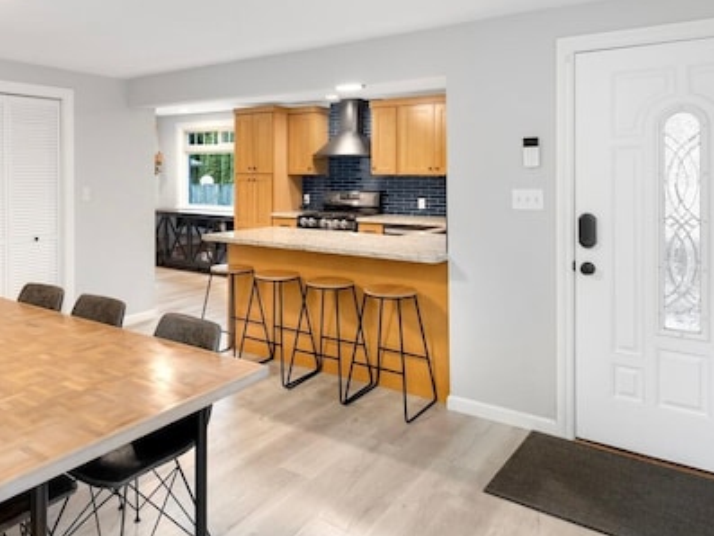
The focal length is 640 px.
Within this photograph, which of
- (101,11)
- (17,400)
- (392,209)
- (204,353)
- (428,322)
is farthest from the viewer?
(392,209)

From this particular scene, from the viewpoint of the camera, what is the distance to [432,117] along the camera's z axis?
7268 millimetres

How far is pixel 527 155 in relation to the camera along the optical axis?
359 cm

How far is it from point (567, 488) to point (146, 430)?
2115mm

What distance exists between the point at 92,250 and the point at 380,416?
3.04 meters

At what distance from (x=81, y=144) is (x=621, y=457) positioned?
451 centimetres

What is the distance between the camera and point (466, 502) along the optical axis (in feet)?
9.30

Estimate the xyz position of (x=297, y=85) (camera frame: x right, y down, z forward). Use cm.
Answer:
(-41, -122, 439)

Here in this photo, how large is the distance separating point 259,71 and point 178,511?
123 inches

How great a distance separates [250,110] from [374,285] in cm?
471

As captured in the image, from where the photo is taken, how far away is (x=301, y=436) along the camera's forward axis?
11.4 ft

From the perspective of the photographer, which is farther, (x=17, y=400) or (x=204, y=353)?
(x=204, y=353)

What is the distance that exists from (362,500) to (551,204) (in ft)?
6.01

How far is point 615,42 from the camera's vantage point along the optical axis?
335 centimetres

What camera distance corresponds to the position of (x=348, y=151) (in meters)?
7.66

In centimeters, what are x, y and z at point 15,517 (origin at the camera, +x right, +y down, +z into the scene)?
(-93, 68, 161)

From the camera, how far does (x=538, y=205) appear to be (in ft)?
11.8

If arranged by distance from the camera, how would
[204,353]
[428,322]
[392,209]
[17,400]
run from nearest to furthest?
[17,400] → [204,353] → [428,322] → [392,209]

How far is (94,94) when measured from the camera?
208 inches

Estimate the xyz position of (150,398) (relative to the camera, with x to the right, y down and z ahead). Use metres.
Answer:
(-0.59, 0.37, 1.78)

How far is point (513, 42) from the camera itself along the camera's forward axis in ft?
11.9

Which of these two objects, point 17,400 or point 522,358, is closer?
point 17,400

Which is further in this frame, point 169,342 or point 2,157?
point 2,157
